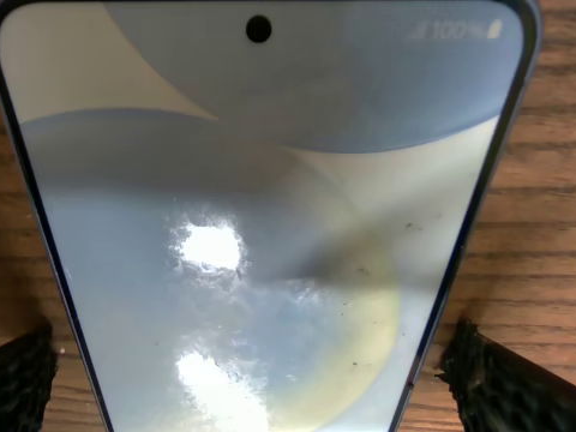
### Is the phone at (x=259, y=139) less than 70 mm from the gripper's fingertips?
Yes.

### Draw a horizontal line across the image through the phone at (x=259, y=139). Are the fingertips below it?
Yes.

